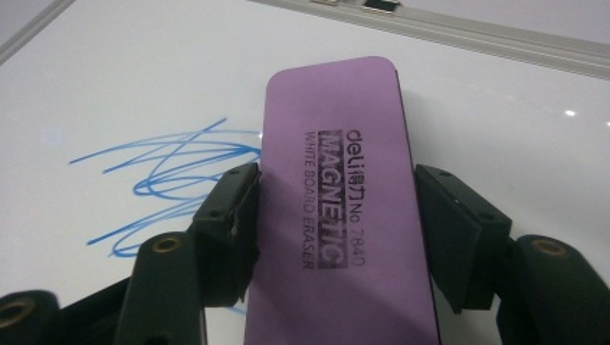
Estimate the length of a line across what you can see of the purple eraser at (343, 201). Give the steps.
Physical size ≈ 4.2 cm
Edge pixels: (261, 201), (416, 201)
Size in pixels = 416 - 261 = 155 px
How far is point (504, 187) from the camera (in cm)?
11.5
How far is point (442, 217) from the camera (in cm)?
7.5
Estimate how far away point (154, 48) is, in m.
0.197
